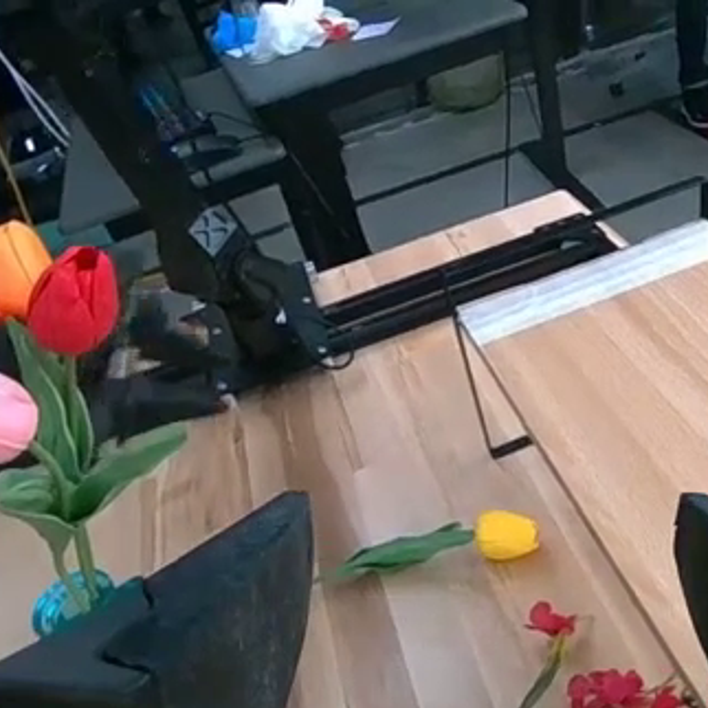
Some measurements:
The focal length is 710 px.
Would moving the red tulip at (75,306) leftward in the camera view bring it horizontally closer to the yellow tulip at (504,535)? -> no
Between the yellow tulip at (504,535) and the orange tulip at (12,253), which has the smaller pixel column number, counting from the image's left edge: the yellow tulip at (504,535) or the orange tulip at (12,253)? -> the orange tulip
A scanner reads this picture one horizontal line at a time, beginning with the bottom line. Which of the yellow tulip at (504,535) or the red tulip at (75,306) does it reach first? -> the yellow tulip
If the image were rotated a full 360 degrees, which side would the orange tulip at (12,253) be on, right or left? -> left
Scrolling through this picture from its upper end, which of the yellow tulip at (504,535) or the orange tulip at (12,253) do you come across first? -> the orange tulip
